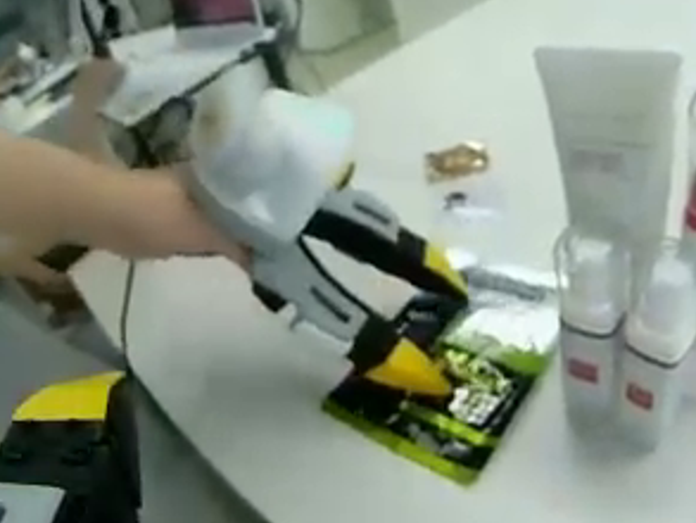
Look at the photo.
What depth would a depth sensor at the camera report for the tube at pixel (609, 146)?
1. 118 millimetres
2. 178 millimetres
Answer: 2
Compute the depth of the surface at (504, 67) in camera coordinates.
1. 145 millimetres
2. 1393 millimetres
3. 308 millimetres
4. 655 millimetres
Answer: 4
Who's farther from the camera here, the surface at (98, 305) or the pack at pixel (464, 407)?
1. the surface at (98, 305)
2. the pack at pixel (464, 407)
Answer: 1
